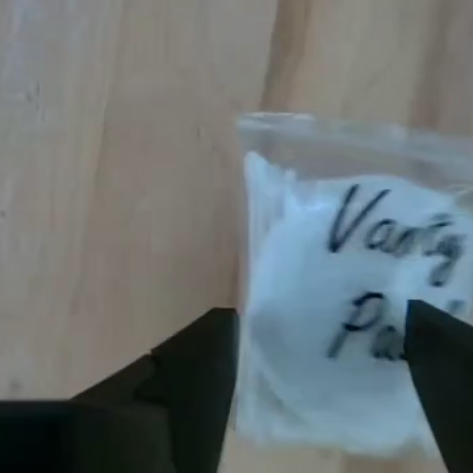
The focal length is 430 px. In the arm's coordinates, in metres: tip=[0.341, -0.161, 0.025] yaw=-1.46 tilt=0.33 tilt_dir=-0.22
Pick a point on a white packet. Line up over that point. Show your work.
White packet: at (384, 315)
Going straight down, the gripper lands at: (306, 300)
Gap right in the image ≈ 0.024 m
Gap up in the image ≈ -0.005 m
Image right, in the arm's axes = (cos(yaw), sin(yaw)) = (cos(-1.46), sin(-1.46)) = (0.111, -0.994)
Image up, in the arm's axes = (-sin(yaw), cos(yaw)) = (0.994, 0.111)
Move = gap right × image right + gap up × image up = 0.024 × (0.111, -0.994) + (-0.005) × (0.994, 0.111) = (-0.002, -0.024) m
Goal = tip + move = (0.341, -0.161) + (-0.002, -0.024) = (0.339, -0.185) m
Distance to move = √((-0.002)² + (-0.024)²) = 0.024 m
Lined up already (within 0.02 m)? 0.024 ≥ 0.02, so no
